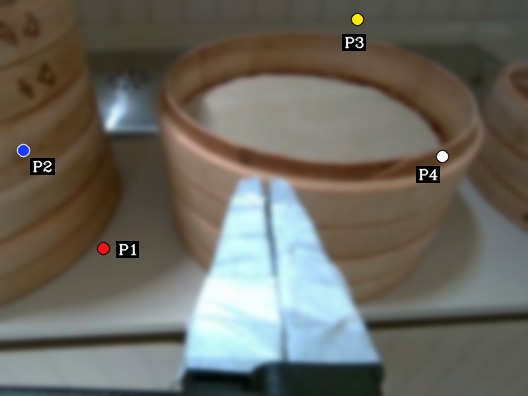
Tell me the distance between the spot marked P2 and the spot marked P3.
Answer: 30.4 in
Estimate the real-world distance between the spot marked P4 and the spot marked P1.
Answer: 12.0 in
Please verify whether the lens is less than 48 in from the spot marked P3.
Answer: yes
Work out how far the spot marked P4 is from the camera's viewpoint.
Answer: 9.9 in
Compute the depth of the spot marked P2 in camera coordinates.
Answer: 9.6 in
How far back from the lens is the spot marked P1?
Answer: 13.6 in
